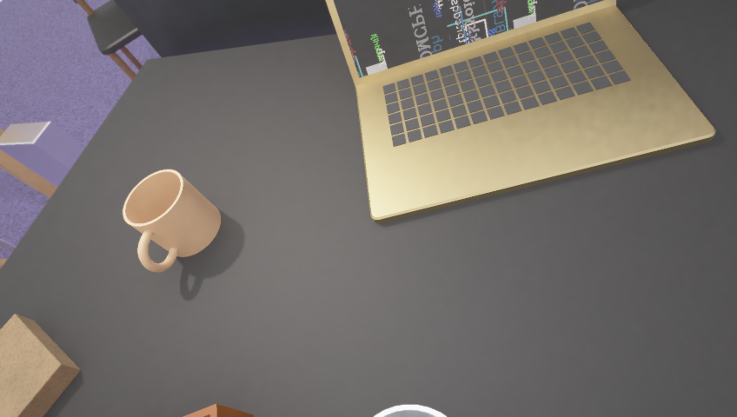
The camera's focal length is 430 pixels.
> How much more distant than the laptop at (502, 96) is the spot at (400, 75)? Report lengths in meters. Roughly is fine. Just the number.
0.08
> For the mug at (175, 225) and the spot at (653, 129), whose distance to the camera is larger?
mug at (175, 225)
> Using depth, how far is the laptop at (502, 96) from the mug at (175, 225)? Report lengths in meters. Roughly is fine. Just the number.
0.40
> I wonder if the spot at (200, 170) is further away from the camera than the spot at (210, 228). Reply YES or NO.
YES
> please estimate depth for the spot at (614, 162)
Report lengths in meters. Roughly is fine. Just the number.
0.41
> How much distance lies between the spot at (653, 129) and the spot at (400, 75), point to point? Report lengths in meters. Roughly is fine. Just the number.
0.30
